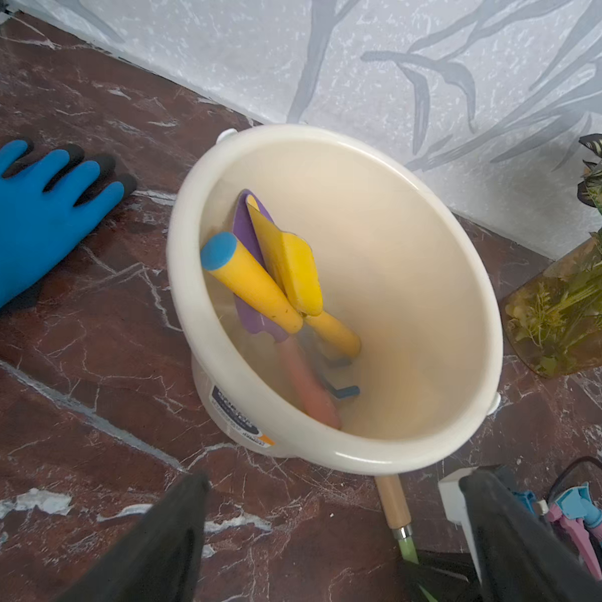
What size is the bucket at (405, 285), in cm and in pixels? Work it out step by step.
True size: about 20.6 cm
Edges: (290, 125), (378, 474)
Size in pixels = sqrt((378 - 290)^2 + (474 - 125)^2) = 360 px
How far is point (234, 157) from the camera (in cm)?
19.7
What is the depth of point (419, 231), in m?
0.28
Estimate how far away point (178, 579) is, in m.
0.08
